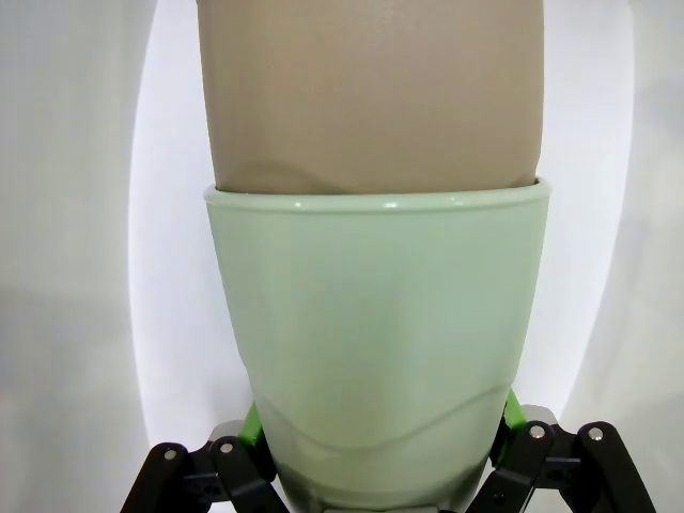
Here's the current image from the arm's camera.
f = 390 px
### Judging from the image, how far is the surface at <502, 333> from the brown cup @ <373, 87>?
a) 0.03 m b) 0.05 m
b

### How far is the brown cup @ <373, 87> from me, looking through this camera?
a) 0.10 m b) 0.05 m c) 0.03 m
b

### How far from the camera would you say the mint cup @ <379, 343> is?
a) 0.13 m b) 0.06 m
b

